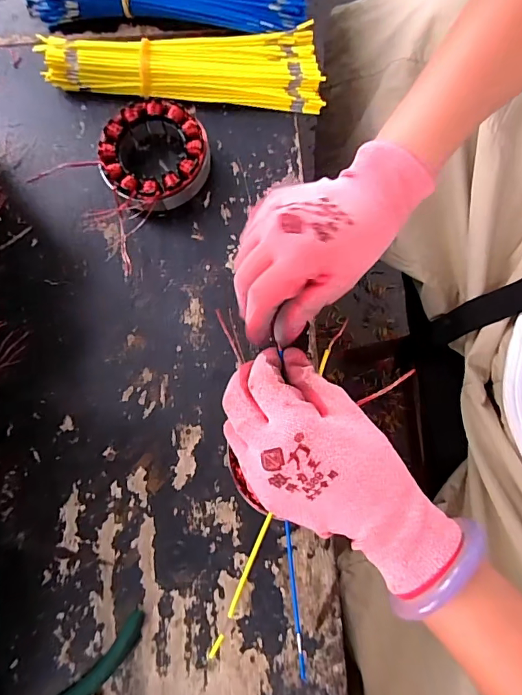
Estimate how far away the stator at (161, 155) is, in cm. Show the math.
Edge pixels: (97, 155), (210, 155)
True size ~ 9.4 cm
Size in pixels = 210 - 97 = 113 px
Focal length ~ 440 px
Depth = focal length * true size / size in pixels = 440 * 9.4 / 113 = 36.6 cm
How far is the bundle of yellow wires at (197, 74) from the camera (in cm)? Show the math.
Edge pixels: (44, 79), (319, 65)
True size ~ 24.3 cm
Size in pixels = sqrt((319 - 44)**2 + (79 - 65)**2) = 275 px
Depth = focal length * true size / size in pixels = 440 * 24.3 / 275 = 38.9 cm
